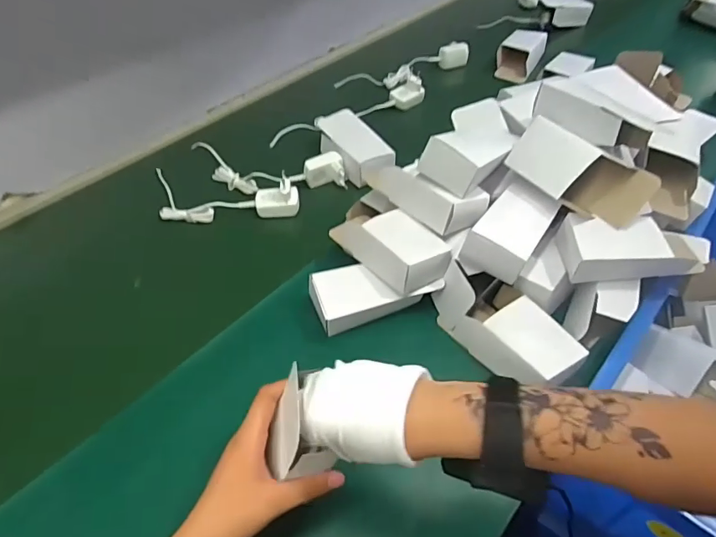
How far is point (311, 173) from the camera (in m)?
0.72
